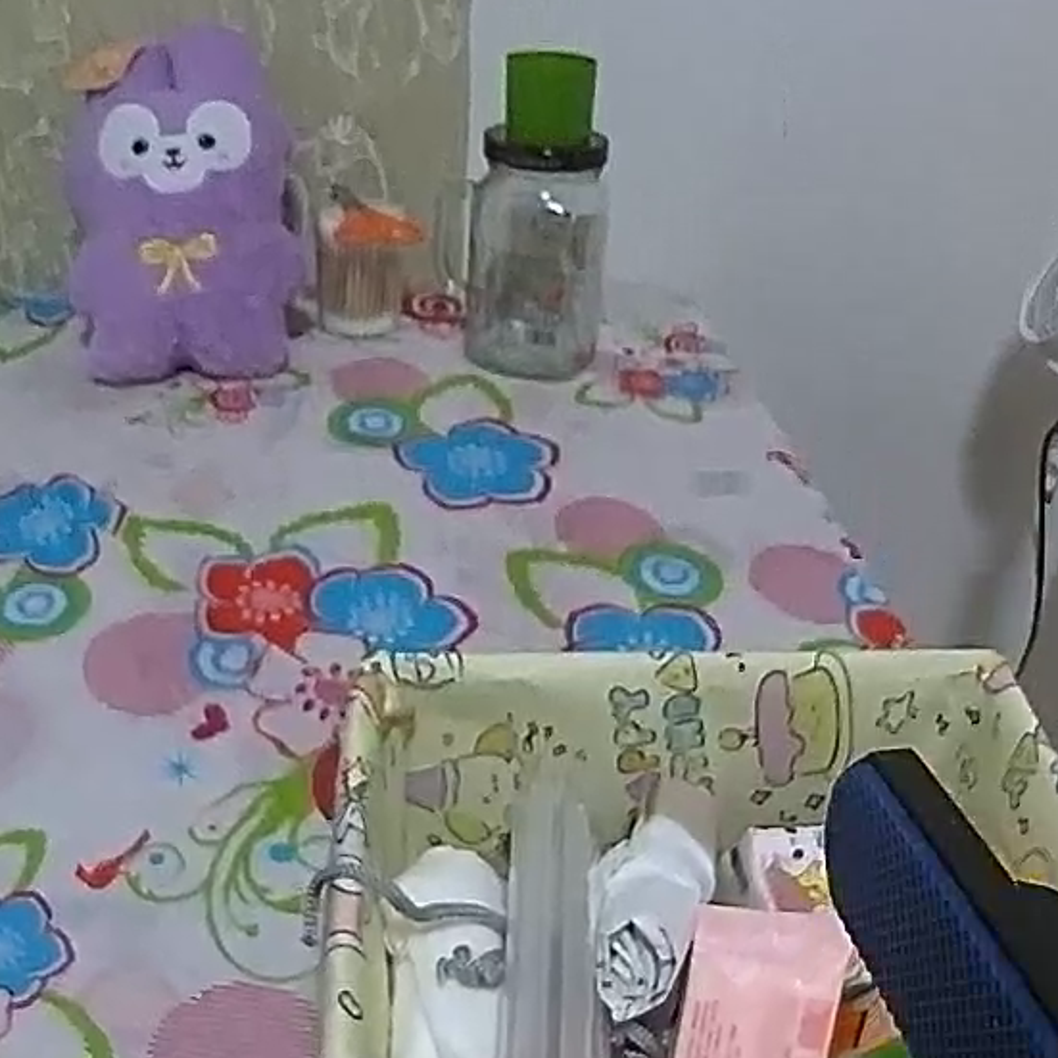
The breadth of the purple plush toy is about 13 cm.
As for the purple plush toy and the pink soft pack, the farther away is the purple plush toy.
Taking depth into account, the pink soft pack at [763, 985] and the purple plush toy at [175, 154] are 57 cm apart.
